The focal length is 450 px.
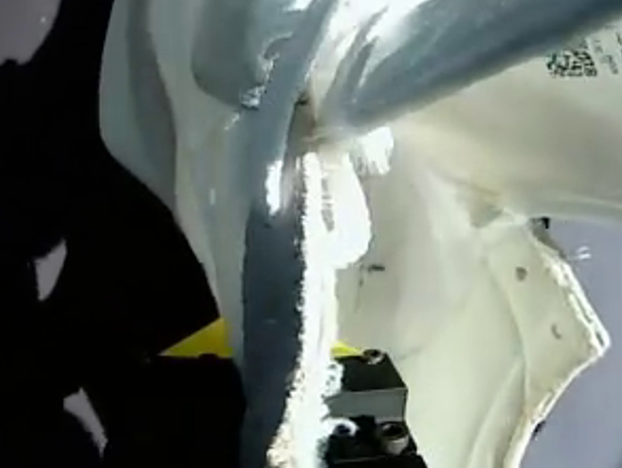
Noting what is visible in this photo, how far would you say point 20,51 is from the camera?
0.164 meters

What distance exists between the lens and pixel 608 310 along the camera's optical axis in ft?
1.344

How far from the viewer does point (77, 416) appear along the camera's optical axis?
183 mm

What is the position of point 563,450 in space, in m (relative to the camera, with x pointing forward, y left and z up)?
(0.385, -0.270, -0.245)

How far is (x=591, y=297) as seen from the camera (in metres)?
0.386

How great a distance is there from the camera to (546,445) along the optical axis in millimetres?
365

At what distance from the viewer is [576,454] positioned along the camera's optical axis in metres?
0.402

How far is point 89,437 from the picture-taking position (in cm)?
18.6

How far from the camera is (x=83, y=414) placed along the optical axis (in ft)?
0.606

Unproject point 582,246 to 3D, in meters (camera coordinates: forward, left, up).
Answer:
(0.375, -0.260, -0.026)

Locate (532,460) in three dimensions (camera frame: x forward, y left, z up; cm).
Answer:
(35.4, -21.2, -22.7)

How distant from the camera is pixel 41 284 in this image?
17.5 centimetres
